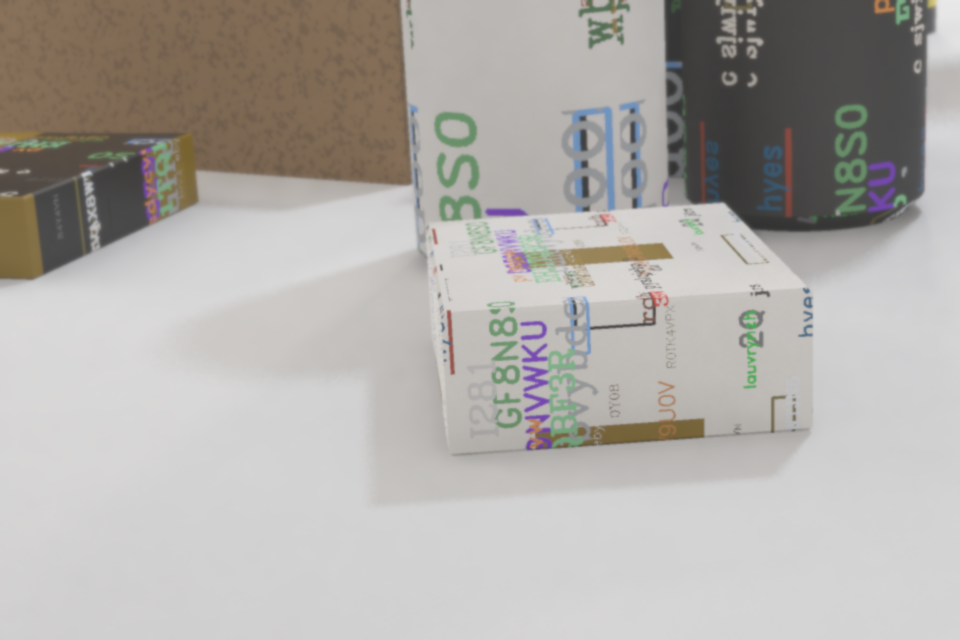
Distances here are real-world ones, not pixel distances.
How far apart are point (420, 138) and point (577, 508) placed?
0.190 metres

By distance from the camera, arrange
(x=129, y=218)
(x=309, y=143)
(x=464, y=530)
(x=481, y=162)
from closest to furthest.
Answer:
(x=464, y=530) < (x=481, y=162) < (x=129, y=218) < (x=309, y=143)

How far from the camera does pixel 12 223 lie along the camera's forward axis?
50.2cm

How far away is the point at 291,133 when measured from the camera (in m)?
0.635

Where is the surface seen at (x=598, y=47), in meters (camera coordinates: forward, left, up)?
(0.457, -0.032, 0.072)

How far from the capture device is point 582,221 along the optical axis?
40.7 cm

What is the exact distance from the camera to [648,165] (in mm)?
477

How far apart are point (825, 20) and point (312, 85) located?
0.208 m

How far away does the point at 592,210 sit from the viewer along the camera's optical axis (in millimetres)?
467

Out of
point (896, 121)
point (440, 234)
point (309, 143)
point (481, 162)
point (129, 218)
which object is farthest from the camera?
point (309, 143)

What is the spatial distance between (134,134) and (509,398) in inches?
11.73

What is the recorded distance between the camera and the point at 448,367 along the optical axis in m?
0.338

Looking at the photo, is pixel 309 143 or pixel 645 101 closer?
pixel 645 101

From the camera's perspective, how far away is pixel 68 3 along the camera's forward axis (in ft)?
2.223

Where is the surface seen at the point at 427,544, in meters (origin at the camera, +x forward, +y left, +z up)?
(0.302, 0.009, -0.039)

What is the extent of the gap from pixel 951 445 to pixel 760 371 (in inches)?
1.55

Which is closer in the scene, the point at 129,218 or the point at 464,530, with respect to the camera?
the point at 464,530

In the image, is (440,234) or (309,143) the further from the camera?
(309,143)

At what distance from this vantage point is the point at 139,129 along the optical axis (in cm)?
67.5

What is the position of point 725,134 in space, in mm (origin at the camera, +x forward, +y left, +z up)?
(512, -73, 55)

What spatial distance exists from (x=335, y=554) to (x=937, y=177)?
0.344 m

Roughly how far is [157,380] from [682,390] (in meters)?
0.131

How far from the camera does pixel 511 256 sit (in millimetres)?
377
